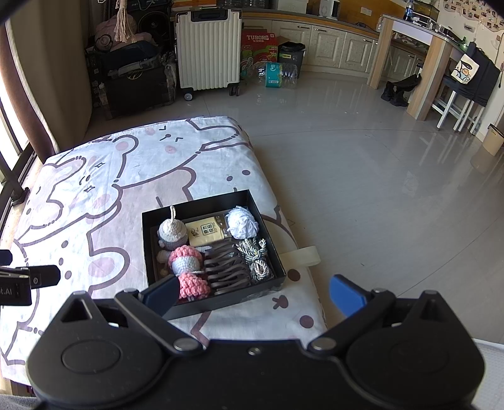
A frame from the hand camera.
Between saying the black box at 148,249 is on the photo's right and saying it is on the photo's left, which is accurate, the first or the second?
The second
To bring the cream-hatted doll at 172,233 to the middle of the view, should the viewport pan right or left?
Left
